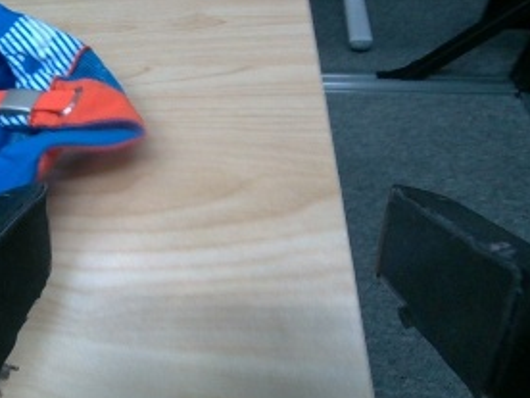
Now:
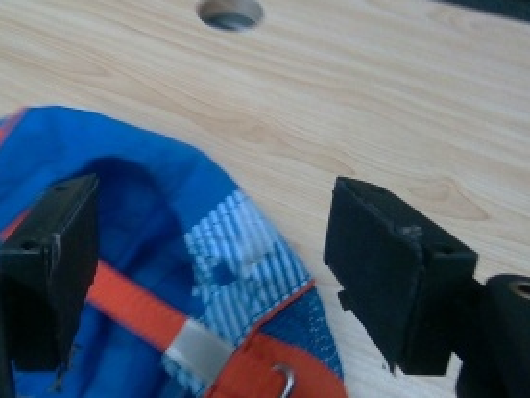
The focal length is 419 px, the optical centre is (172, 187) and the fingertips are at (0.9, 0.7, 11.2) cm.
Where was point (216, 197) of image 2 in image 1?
[12, 20]
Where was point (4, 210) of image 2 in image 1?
out of view
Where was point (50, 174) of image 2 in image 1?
out of view
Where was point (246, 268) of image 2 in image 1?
[41, 50]
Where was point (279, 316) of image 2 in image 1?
[73, 73]
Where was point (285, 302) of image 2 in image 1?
[74, 63]
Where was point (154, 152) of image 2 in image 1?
out of view
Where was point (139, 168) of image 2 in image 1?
out of view
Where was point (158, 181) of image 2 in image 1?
out of view
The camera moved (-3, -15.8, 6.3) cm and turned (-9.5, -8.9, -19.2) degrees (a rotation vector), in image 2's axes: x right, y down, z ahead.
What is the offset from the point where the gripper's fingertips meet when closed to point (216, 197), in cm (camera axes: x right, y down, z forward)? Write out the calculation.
Same point in image 1: (12, 20)
Lens distortion: small
Corrected for the turn = (12, 20) rotated by (9.5, 8.9, 19.2) degrees = (149, -94)
Shift in y = -94 - 197 = -291 px
Pixels from centre = -94 - 187 = -281 px
Depth = (focal length · move down - pixels from centre · move ahead) / shift = (419 · (-15.8) - (-281) · 6.3) / (-291) = (-6620.2 - (-1770.3)) / (-291) = -4849.9 / (-291) = 16.7 cm
Right of the camera = (x - centre x) · depth / focal length = (216 - 172) · 16.7 / 419 = 1.8 cm
Down from the camera = (y - centre y) · depth / focal length = (197 - 187) · 16.7 / 419 = 0.4 cm
From the fingertips = (right, down, depth) - fingertips = (1.8, 0.4, 16.7) - (0.9, 0.7, 11.2) = (0.9, -0.3, 5.5) cm
Between the fingers? no
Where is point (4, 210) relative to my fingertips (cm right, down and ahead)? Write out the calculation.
Same point in image 1: out of view, so can't triangulate
Estimated depth ≈ 16.7 cm
Right of the camera = (x - centre x) · depth / focal length = (4 - 172) · 16.7 / 419 = -6.7 cm
Down from the camera = (y - centre y) · depth / focal length = (210 - 187) · 16.7 / 419 = 0.9 cm
From the fingertips = (right, down, depth) - fingertips = (-6.7, 0.9, 16.7) - (0.9, 0.7, 11.2) = (-7.6, 0.2, 5.5) cm
Between the fingers? no
